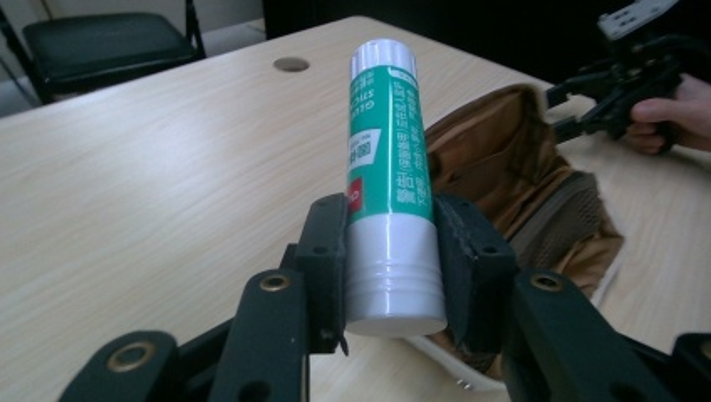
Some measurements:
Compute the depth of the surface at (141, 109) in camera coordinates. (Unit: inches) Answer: 15.7
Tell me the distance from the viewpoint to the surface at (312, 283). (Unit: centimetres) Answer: 7.4
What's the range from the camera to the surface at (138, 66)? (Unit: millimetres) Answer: 1029
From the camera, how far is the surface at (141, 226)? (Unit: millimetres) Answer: 282
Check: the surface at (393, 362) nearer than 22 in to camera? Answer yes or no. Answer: yes
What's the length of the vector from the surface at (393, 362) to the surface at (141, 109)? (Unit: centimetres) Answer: 37.1
